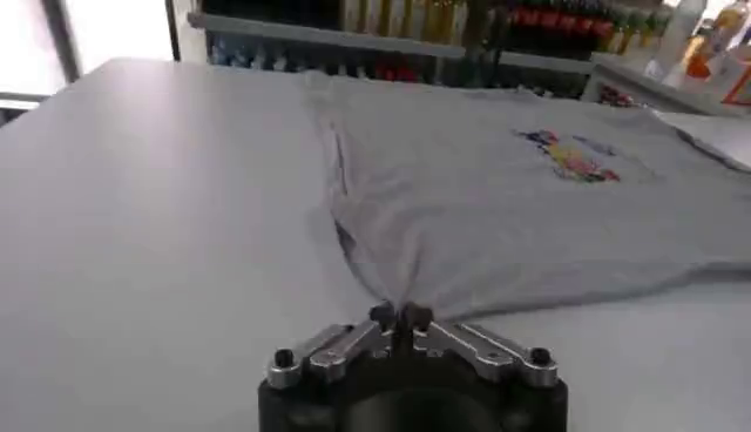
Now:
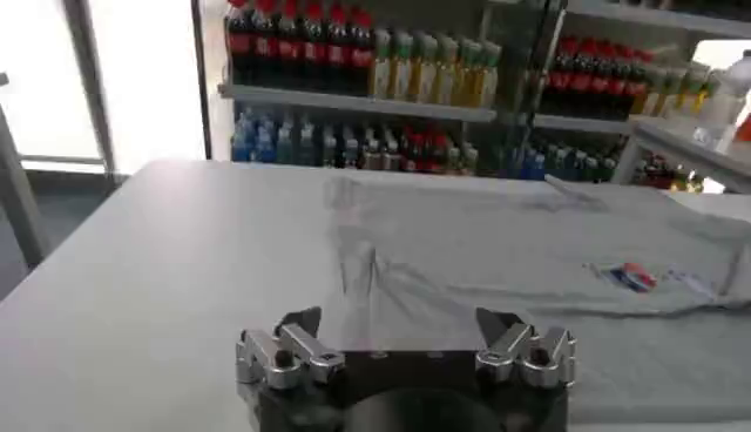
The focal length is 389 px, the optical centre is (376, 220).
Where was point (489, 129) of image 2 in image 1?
[459, 67]
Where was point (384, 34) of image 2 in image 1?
out of view
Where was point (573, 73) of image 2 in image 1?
[541, 10]
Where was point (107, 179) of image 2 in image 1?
hidden
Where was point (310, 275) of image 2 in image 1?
[258, 139]
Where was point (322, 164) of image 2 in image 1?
hidden
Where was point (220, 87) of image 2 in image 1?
[189, 16]
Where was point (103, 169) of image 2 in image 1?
hidden
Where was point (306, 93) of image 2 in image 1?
[277, 24]
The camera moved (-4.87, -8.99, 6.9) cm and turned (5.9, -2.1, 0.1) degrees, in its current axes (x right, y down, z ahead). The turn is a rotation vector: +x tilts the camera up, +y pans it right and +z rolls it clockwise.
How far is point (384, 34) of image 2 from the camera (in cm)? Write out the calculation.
In image 1: out of view, so can't triangulate
Depth ~ 118.4 cm
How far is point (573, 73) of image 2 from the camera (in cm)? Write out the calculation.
In image 1: (541, 10)
Lens distortion: small
Corrected for the turn = (541, 10) rotated by (-5.9, 2.1, -0.1) degrees = (549, 56)
Shift in x = 549 - 573 = -24 px
Pixels from centre = 549 - 376 = 173 px
Depth = (focal length * move right - pixels from centre * move ahead) / shift = (389 * (-4.87) - 173 * 6.9) / (-24) = (-1894.43 - 1193.7) / (-24) = -3088.13 / (-24) = 128.7 cm
